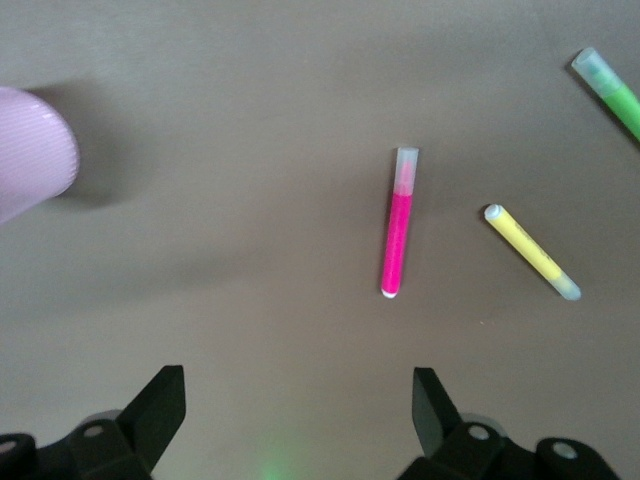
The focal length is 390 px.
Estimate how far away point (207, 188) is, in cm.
30.8
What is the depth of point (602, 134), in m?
0.300
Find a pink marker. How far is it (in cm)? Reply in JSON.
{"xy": [396, 222], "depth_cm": 31.9}
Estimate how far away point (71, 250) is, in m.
0.327
